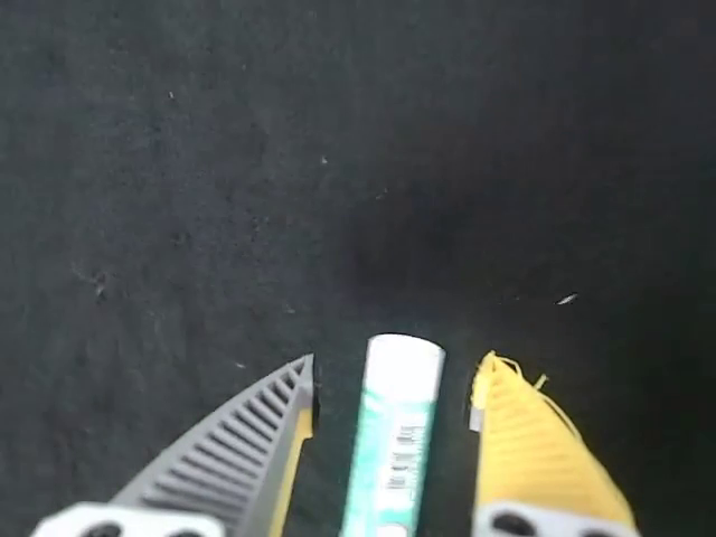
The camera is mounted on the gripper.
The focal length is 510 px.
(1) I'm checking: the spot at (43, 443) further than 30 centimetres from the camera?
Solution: nope
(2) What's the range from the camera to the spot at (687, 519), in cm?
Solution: 17.5 centimetres
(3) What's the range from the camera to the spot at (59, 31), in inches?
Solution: 6.0 inches
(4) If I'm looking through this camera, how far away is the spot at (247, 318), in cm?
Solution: 16.5 centimetres
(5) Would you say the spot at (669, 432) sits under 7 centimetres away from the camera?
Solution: nope
